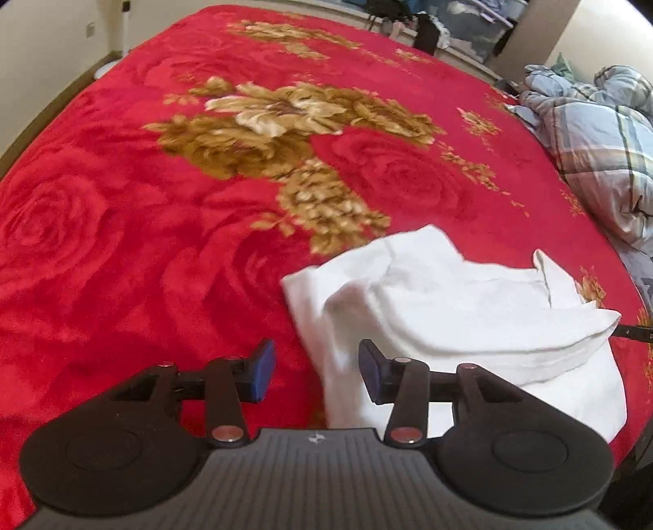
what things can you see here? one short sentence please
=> a red bedspread with gold flowers, a folded white cloth, a plaid quilt bunched up at the side, some clutter at the back and the gripper's black fingers.
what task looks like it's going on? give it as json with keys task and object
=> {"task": "folding or picking up cloth", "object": "white cloth"}
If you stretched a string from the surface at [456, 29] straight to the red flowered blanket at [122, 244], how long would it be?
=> approximately 2342 mm
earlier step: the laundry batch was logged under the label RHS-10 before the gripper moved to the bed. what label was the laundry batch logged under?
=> RHS-10
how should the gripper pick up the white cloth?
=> pinch an edge or corner and lift gently
